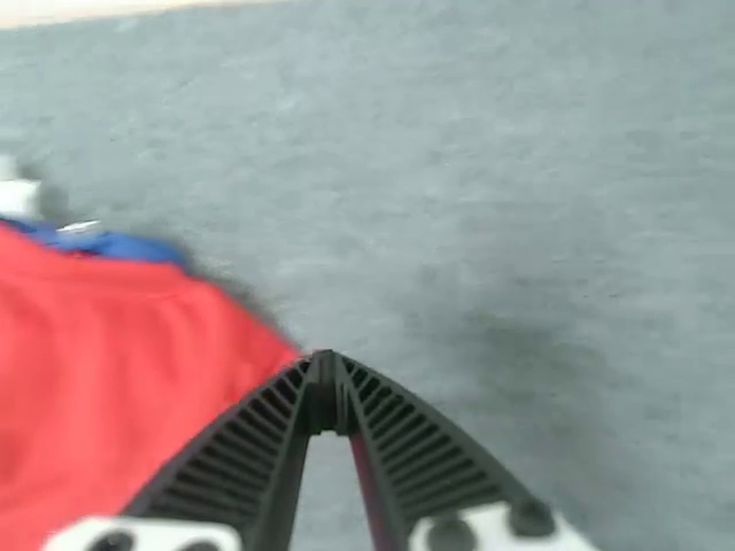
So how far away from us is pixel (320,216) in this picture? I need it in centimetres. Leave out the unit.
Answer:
35.2
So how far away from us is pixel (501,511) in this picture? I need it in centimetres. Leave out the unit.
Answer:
7.6
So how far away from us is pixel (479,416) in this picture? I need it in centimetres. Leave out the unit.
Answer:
29.4
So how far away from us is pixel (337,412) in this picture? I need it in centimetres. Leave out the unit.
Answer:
12.4
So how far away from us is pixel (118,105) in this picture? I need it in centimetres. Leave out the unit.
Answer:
40.3
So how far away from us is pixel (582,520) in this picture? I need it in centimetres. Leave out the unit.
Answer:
27.0
